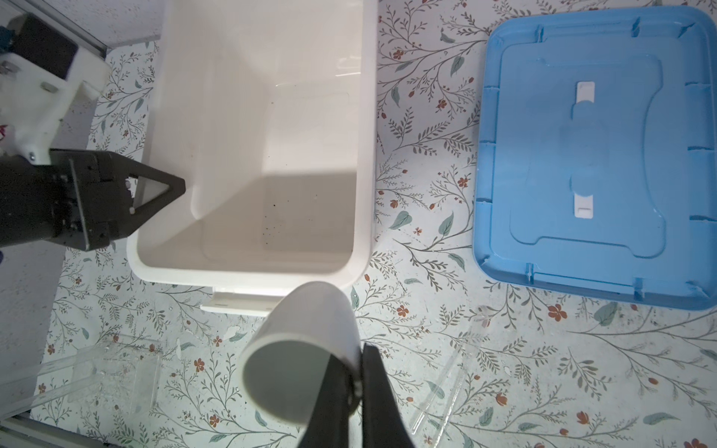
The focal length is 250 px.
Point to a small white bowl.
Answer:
[299, 329]

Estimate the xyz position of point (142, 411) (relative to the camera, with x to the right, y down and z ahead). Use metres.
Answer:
(-0.341, 0.291, 0.400)

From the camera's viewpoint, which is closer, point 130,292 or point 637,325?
point 637,325

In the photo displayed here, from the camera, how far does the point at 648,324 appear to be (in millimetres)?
275

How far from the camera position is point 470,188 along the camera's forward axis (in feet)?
1.109

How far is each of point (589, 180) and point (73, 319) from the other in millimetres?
850

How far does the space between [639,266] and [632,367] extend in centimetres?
10.3

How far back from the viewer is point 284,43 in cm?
36.6

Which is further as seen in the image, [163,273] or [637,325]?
[637,325]

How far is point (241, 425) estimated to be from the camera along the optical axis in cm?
36.1

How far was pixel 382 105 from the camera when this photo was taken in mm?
386

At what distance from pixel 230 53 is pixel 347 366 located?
1.338ft

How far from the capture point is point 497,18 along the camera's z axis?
36.6cm

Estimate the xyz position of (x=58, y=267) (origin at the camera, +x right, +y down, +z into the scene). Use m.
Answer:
(-0.586, 0.092, 0.492)

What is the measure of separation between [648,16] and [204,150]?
57.1 cm

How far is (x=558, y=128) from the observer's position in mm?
320

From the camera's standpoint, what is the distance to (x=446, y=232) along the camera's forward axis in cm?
33.7

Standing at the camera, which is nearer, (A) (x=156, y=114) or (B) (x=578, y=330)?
(A) (x=156, y=114)
